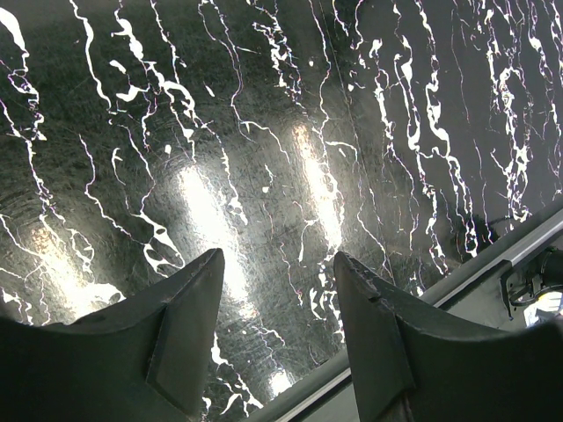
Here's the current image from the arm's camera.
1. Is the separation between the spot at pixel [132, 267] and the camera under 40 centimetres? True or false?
true
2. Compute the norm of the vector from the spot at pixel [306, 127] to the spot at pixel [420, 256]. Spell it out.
twenty-one centimetres
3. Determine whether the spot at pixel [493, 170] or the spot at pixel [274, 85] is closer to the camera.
the spot at pixel [274, 85]
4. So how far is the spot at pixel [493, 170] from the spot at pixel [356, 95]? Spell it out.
twenty-four centimetres
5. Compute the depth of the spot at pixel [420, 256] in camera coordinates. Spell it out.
forty-one centimetres
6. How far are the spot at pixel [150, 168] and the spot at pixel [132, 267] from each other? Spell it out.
eight centimetres
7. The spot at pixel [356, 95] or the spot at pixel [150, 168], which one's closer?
the spot at pixel [150, 168]
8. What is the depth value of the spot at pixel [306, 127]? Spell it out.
thirty-two centimetres
